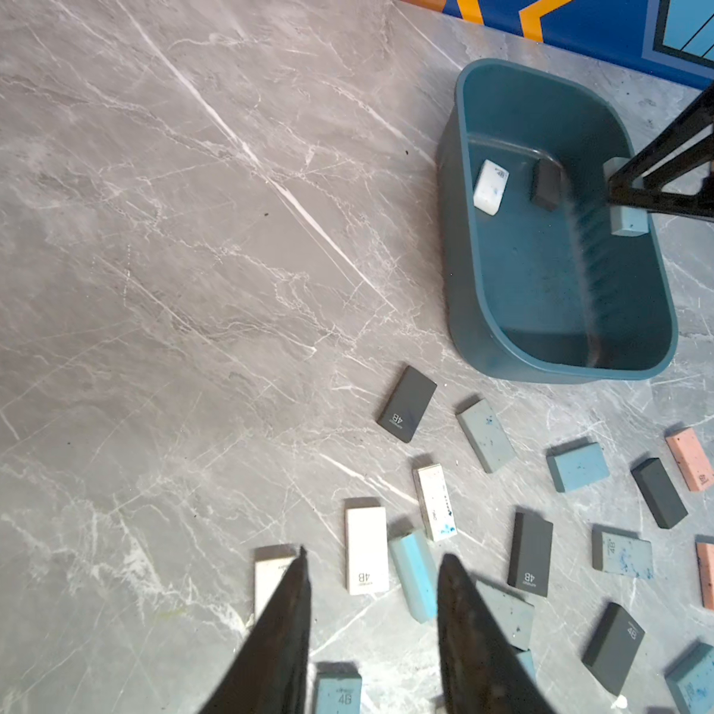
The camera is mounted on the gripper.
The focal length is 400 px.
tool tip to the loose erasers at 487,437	0.204 m
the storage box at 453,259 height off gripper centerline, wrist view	0.012 m up
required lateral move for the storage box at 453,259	Right
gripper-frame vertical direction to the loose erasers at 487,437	Down
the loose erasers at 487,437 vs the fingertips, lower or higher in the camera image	Higher
